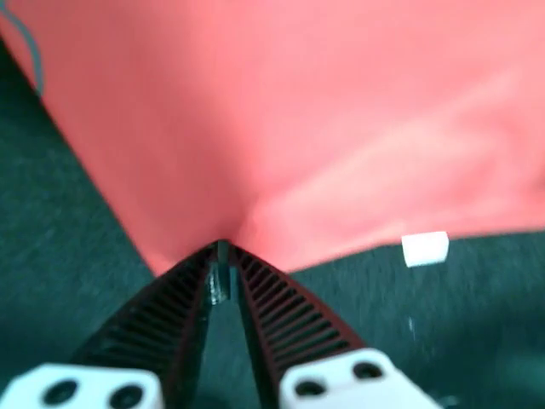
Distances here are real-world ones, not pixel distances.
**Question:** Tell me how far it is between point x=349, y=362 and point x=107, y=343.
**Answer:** around 49 mm

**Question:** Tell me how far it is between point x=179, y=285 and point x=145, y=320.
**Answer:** around 15 mm

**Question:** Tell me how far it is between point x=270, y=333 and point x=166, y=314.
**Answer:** around 25 mm

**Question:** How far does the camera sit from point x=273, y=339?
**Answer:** around 85 mm

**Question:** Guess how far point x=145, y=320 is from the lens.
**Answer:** around 87 mm

